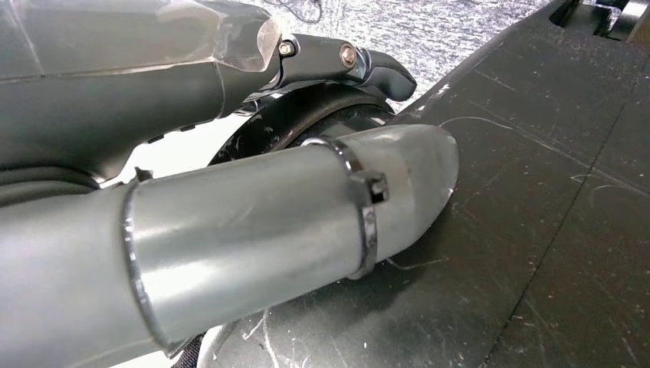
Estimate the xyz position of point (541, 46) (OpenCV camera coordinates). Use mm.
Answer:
(72, -47, 109)

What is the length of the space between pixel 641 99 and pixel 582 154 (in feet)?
0.107

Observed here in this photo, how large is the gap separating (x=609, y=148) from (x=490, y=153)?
0.090ft

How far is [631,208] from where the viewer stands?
0.216 feet

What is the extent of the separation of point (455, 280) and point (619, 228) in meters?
0.034

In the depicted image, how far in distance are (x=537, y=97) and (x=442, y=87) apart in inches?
1.00

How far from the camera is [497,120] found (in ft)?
0.279

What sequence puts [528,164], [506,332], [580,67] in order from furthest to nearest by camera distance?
[580,67] > [528,164] > [506,332]

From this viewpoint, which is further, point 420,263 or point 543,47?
point 543,47

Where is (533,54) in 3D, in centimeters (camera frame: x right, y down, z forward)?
(6.7, -4.3, 10.6)

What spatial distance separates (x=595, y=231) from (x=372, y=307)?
46 mm

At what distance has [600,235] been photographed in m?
0.062

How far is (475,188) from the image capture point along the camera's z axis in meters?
0.072

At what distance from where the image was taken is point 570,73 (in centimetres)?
9.7

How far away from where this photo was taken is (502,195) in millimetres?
70

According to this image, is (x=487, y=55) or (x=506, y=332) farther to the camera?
(x=487, y=55)

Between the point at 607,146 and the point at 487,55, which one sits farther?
the point at 487,55

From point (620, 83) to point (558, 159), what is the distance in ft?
0.140

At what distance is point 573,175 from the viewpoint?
72 mm

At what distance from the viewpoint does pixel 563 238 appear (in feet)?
0.206

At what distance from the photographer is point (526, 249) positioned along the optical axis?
6.2cm

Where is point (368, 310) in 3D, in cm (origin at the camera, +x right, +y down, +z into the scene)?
(0.8, 2.3, 6.0)

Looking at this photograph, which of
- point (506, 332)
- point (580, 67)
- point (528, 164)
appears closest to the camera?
point (506, 332)
